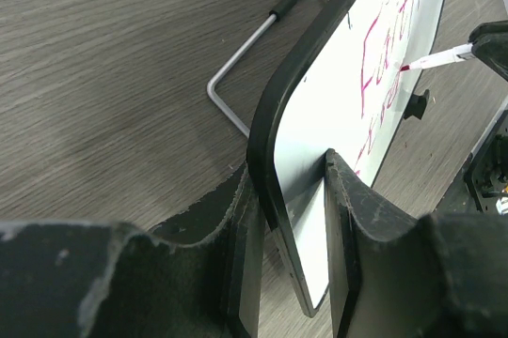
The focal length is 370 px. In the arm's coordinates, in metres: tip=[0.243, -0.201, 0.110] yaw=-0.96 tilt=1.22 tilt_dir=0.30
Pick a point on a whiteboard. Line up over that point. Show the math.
Whiteboard: at (337, 94)
Going straight down, the gripper lands at: (189, 173)
Error right in the picture ~ 0.000 m
Error up in the picture ~ 0.022 m
Picture right, in the arm's axes = (cos(yaw), sin(yaw)) = (cos(-0.96), sin(-0.96)) = (0.574, -0.819)
Picture up, in the arm's axes = (-sin(yaw), cos(yaw)) = (0.819, 0.574)
Move = error right * picture right + error up * picture up = 0.000 * (0.574, -0.819) + 0.022 * (0.819, 0.574) = (0.018, 0.013) m
Target = tip + move = (0.243, -0.201) + (0.018, 0.013) = (0.261, -0.188) m
Length of the move = sqrt(0.018**2 + 0.013**2) = 0.022 m
Lined up before moving (within 0.02 m)? 0.022 >= 0.02, so no
